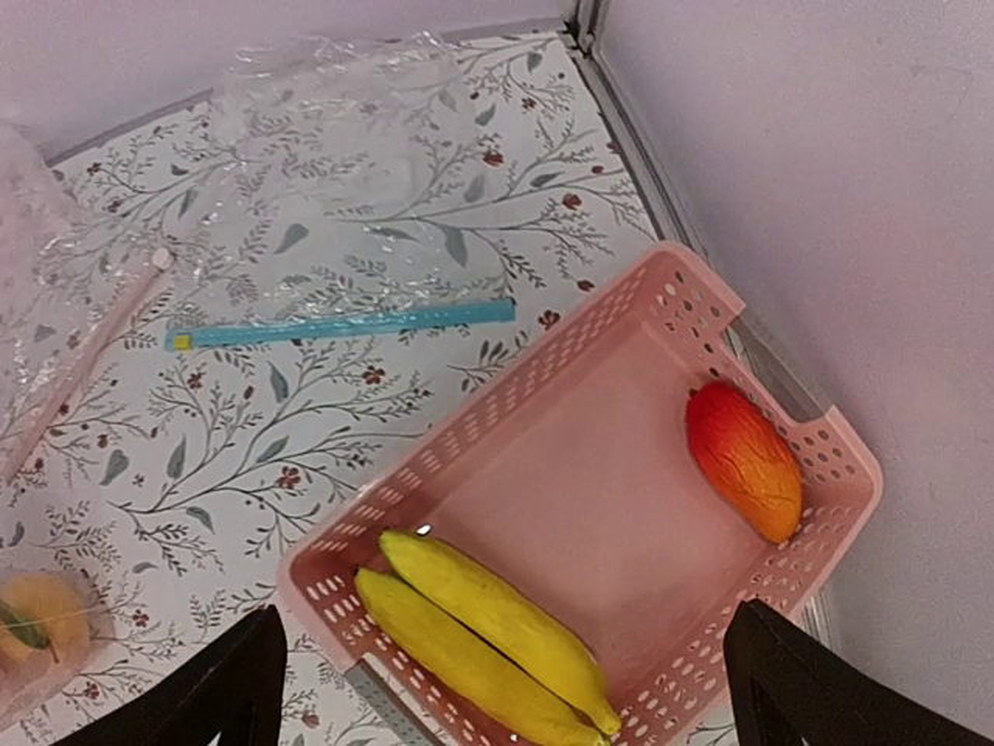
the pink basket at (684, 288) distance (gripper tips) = 10.3 inches
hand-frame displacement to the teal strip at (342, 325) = left: 4.3 inches, down: 1.5 inches and forward: 10.9 inches
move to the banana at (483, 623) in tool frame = left: 0.4 inches, down: 6.1 inches and forward: 4.8 inches
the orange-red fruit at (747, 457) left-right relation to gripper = right
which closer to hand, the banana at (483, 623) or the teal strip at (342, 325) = the banana
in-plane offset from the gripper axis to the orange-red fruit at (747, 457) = right: 5.9 inches and down: 3.4 inches
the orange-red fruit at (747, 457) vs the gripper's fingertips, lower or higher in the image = higher
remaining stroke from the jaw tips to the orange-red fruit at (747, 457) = 7.1 inches
